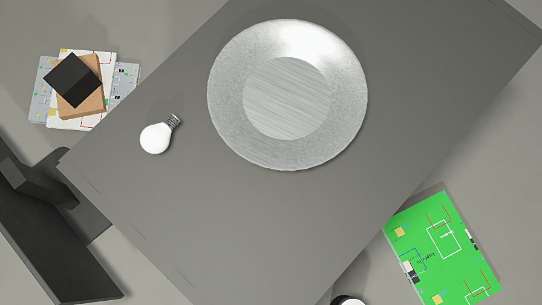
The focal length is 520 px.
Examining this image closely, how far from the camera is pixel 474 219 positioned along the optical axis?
1.162 m

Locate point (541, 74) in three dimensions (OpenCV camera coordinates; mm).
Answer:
(650, -187, 1248)

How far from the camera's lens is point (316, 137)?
1.828 ft

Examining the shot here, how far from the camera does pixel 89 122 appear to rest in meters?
1.174

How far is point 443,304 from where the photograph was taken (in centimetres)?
109.1

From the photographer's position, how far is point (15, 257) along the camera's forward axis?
1.127m

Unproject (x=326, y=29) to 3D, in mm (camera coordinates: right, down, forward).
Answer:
(61, -136, 572)

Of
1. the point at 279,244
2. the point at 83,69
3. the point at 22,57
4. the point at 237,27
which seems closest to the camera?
the point at 279,244

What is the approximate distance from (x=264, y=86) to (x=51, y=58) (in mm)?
836

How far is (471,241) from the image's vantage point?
112.4cm

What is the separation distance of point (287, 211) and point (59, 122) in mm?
810

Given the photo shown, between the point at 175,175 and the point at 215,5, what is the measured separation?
825 millimetres

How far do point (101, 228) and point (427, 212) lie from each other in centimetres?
71.7

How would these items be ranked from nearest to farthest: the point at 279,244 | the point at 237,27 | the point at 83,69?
the point at 279,244
the point at 237,27
the point at 83,69

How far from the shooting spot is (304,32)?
0.576m

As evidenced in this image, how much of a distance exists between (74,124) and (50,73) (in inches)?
5.32

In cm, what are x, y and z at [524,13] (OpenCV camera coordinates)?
(63.0, -34.6, 128.7)

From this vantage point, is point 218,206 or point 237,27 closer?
point 218,206

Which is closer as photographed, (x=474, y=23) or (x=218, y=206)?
(x=218, y=206)

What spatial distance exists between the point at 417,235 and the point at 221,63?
72.7 centimetres

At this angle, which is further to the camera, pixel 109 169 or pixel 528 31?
pixel 528 31

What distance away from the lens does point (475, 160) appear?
3.919 feet

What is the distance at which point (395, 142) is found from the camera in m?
0.565
